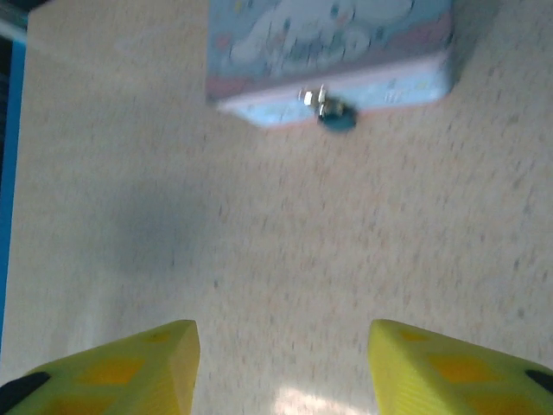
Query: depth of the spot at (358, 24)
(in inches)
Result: 8 in
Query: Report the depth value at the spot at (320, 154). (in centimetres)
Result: 29 cm
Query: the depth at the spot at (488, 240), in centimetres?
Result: 23 cm
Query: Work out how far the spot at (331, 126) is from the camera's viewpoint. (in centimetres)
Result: 28 cm
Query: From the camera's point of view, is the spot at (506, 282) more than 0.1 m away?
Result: yep
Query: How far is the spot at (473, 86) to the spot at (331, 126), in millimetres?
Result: 105 mm
